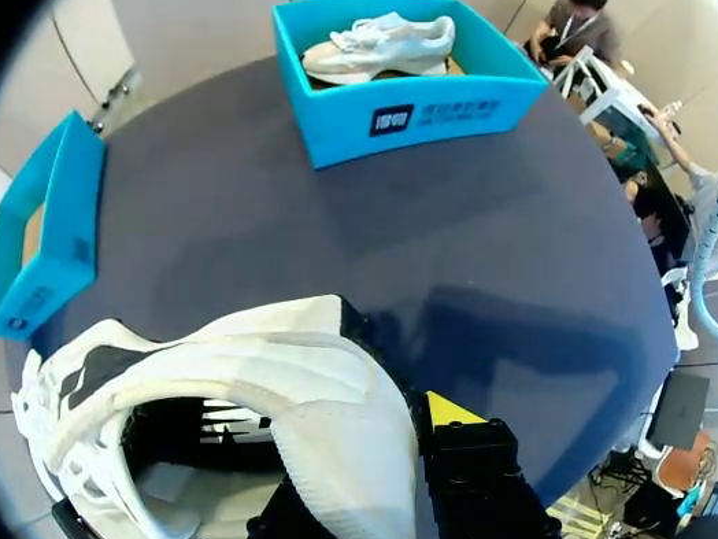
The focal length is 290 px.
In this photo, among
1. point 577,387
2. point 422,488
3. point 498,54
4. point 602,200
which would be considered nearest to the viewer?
point 422,488

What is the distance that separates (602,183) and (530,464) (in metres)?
0.592

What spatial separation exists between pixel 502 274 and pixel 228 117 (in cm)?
51.0

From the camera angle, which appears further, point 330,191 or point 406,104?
point 330,191

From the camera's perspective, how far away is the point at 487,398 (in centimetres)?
32.7

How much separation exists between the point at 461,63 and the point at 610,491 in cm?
237.3

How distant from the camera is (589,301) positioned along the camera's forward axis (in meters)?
0.374

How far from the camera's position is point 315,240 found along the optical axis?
365 millimetres

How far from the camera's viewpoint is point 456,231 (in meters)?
0.383

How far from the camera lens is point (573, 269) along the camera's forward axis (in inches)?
15.20

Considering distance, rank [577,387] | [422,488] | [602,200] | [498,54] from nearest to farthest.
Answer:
[422,488] < [577,387] < [498,54] < [602,200]

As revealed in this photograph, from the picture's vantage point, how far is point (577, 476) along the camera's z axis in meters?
0.291

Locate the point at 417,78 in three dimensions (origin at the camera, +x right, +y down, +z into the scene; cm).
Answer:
(5.7, -22.1, 27.6)

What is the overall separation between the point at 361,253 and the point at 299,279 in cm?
8.4

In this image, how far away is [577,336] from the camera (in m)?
0.356

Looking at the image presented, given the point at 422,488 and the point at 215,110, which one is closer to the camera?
the point at 422,488

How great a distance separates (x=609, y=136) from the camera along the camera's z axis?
0.890 meters

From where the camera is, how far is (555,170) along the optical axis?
0.438m

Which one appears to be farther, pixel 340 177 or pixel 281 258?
pixel 340 177

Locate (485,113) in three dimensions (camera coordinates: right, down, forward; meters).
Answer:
(0.186, -0.249, 0.372)

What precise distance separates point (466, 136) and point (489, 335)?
32.6cm

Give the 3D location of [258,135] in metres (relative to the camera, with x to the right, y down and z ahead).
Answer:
(-0.165, -0.210, 0.403)

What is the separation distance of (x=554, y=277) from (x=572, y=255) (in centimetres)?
6.7
